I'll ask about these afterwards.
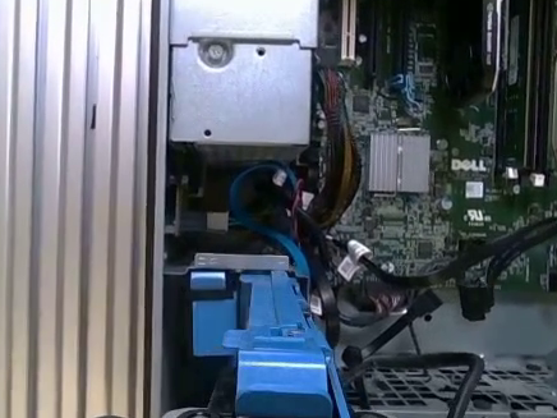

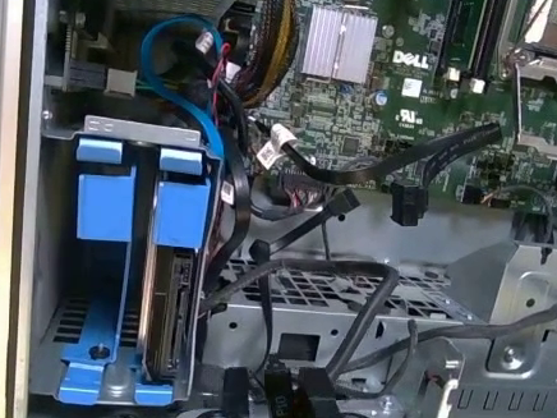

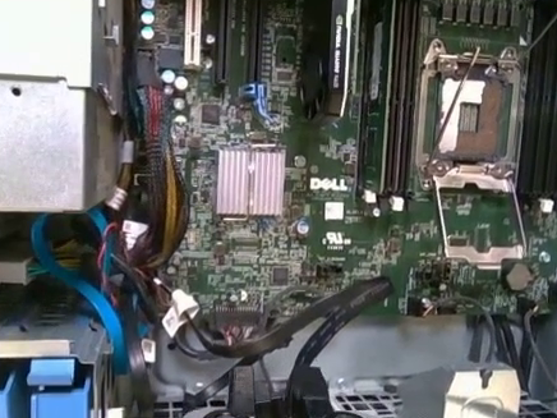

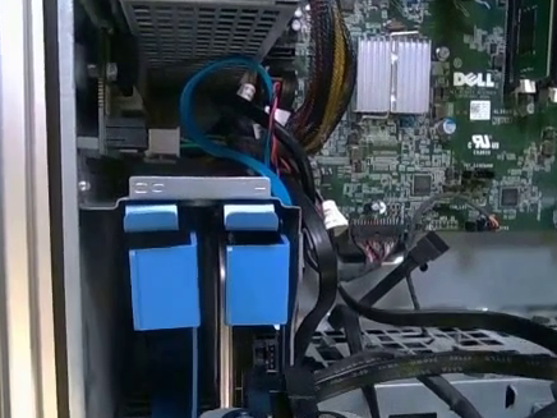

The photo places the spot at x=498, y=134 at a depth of 32.2 cm.
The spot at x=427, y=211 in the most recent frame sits 31.6 cm from the camera.
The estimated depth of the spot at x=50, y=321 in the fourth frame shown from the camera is 29.5 cm.
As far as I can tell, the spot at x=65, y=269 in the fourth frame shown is 13.8 cm from the camera.
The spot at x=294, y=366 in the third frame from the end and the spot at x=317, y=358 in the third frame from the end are 1.6 cm apart.
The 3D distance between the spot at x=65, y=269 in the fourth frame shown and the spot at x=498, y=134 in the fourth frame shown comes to 27.4 cm.
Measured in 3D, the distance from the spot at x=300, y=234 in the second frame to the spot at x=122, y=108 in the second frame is 15.1 cm.
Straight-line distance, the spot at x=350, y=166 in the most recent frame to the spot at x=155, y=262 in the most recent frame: 17.6 cm.
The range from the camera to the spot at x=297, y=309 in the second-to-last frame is 35.0 cm.
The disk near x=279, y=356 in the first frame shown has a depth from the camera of 11.7 cm.
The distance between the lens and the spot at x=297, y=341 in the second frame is 29.4 cm.
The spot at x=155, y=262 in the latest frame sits 15.4 cm from the camera.
